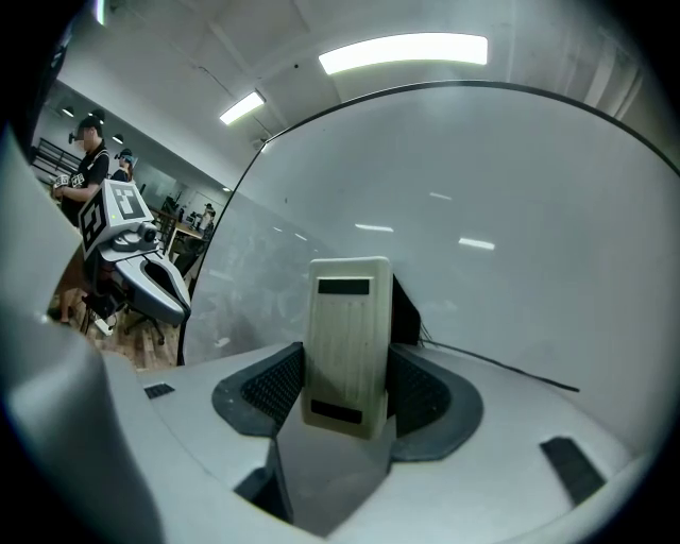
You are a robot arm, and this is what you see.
Q1. Given 18 cm, is the eraser @ (345, 329) nearer the camera than that?
A1. Yes

Q2. Is pixel (209, 221) set back farther from the camera than pixel (344, 221)?
A2. Yes

Q3. Distance of pixel (281, 313) from camera < 10 cm?
A3. No

Q4. In three-dimensional space, how far apart are pixel (371, 351) and the eraser @ (345, 329)? Round it.
A4. About 2 cm

Q5. What's the spatial distance between pixel (344, 221) and pixel (453, 344)? Round it.
A5. About 14 cm

